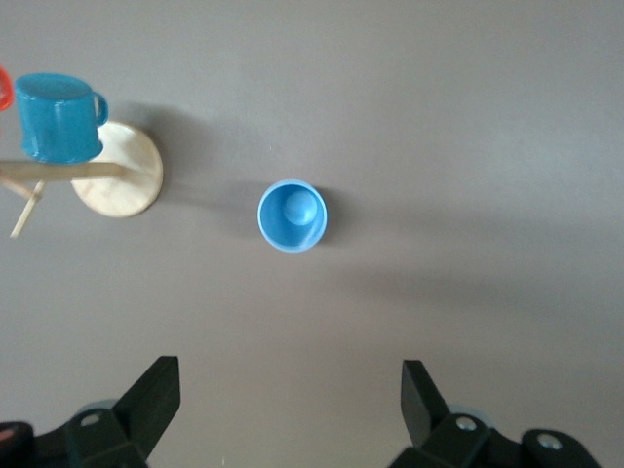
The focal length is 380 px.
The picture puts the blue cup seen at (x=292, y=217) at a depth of 20.7 inches.
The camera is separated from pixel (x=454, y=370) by 22.1 inches.
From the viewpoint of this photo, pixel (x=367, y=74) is 19.3 inches away.
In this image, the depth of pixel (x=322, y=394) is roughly 22.8 inches.
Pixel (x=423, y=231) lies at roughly 20.7 inches from the camera.
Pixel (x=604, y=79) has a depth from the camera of 18.8 inches.
